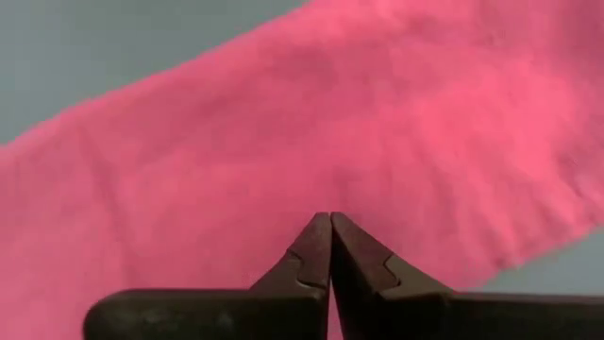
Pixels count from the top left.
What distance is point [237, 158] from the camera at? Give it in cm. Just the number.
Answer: 13.4
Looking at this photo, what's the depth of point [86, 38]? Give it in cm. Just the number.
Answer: 13.4
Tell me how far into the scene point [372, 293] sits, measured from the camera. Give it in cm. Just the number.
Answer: 6.2
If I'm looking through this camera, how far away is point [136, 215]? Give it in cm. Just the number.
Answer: 12.8
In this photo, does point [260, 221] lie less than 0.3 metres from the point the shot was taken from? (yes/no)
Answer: Yes.
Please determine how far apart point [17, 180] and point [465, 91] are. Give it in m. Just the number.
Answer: 0.196
